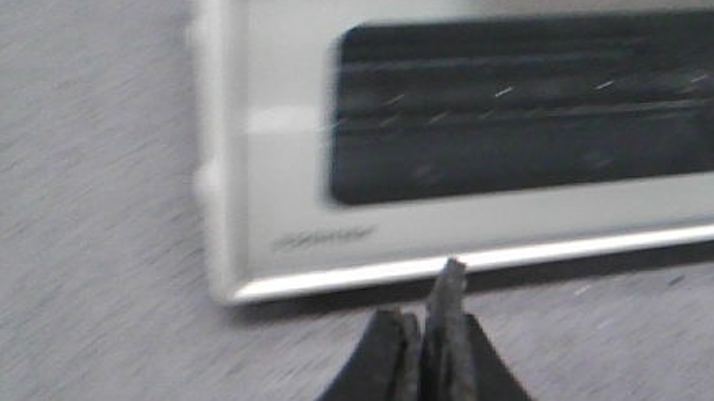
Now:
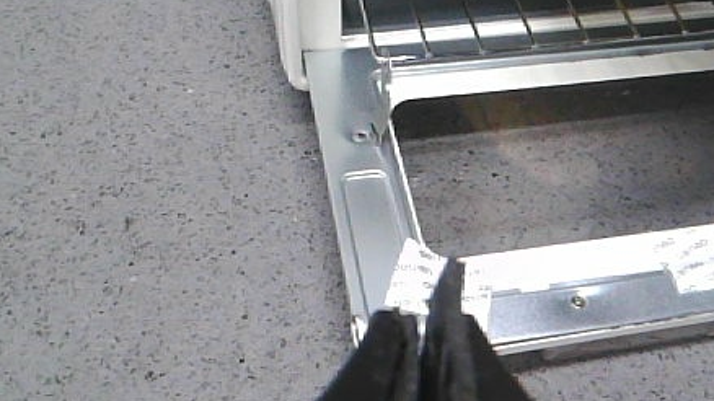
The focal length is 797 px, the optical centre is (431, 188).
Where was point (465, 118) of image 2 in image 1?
hidden
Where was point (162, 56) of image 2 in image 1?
[84, 249]
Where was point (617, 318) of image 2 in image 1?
out of view
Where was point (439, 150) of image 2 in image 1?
hidden
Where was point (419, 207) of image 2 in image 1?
out of view
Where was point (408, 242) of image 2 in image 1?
out of view
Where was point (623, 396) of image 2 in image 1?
out of view
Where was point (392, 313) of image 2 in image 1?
on the gripper
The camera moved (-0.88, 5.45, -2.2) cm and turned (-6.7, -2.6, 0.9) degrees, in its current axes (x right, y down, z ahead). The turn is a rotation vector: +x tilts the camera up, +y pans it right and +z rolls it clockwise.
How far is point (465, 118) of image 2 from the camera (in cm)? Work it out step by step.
Same point in image 1: hidden, so can't triangulate
Depth ≈ 40.2 cm
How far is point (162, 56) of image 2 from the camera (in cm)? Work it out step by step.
Same point in image 1: (84, 249)
Lens distortion: small
Corrected for the turn = (84, 249) rotated by (6.7, 2.6, -0.9) degrees = (127, 160)
Disparity in y = 160 − 56 = 104 px
Pixels from centre = 160 − 188 = -28 px
Depth = (focal length × move down − pixels from centre × move ahead) ÷ disparity = (797 × 5.45 − (-28) × (-2.2)) ÷ 104 = (4343.65 − 61.6) ÷ 104 = 4282.05 ÷ 104 = 41.2 cm
